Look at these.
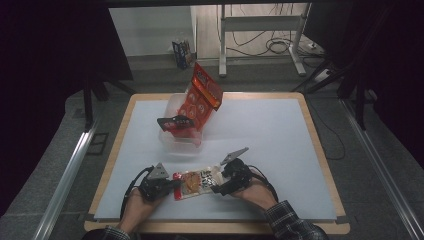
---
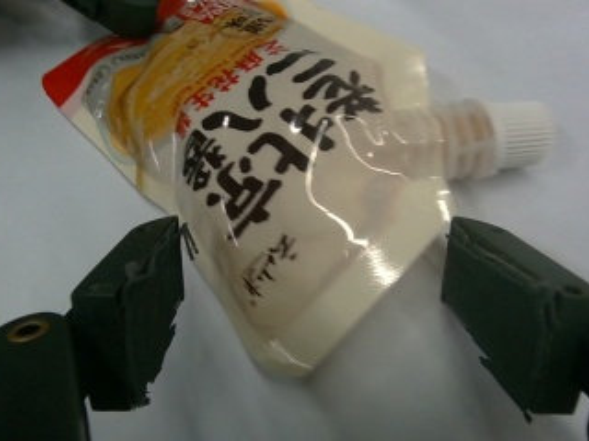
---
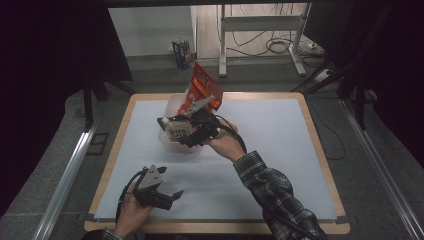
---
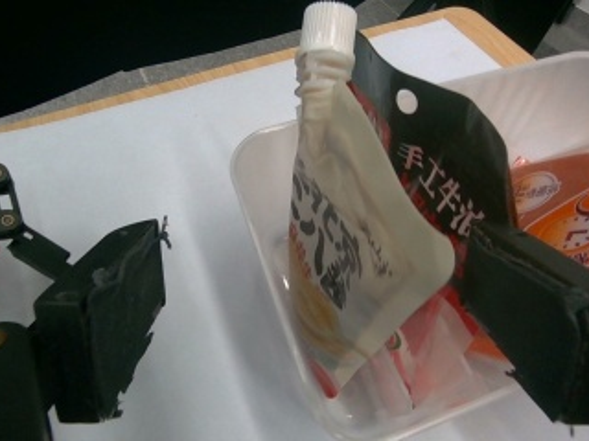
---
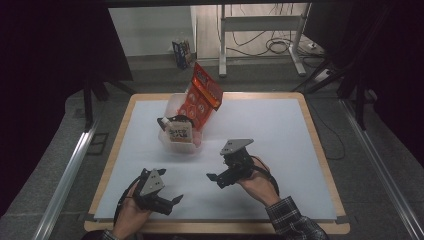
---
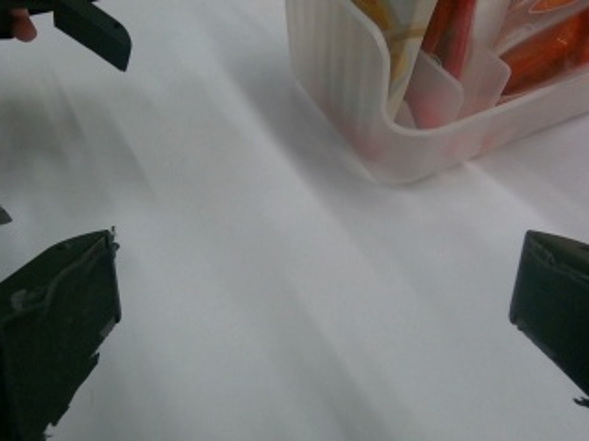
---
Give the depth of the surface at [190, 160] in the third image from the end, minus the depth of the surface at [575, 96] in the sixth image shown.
7.8 centimeters

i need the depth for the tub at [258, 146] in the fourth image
Around 20.1 centimeters

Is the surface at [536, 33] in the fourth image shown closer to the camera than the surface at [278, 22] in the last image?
Nope

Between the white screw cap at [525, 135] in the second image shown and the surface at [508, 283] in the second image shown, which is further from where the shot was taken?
The white screw cap at [525, 135] in the second image shown

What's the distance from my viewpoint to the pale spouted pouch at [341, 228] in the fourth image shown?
Around 12.3 centimeters

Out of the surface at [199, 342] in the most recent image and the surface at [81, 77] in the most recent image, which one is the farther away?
The surface at [81, 77] in the most recent image

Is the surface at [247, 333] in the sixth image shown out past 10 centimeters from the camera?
Yep

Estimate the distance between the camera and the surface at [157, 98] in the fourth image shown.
Around 34.2 centimeters

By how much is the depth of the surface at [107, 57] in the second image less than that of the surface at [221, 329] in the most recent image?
3.3 centimeters

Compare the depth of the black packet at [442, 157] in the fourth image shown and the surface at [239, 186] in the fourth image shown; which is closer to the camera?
The black packet at [442, 157] in the fourth image shown

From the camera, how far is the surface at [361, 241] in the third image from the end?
Around 11.3 centimeters

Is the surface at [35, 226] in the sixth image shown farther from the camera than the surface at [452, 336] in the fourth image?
Yep

